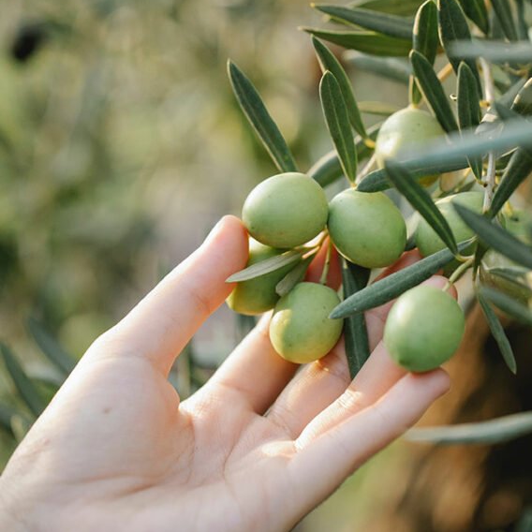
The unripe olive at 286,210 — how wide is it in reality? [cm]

2.3 centimetres

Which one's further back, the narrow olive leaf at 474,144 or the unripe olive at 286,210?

the unripe olive

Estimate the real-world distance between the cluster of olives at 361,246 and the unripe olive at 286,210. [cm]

2.7 centimetres

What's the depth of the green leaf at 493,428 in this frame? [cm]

39.0 centimetres

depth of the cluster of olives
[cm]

39.4 centimetres

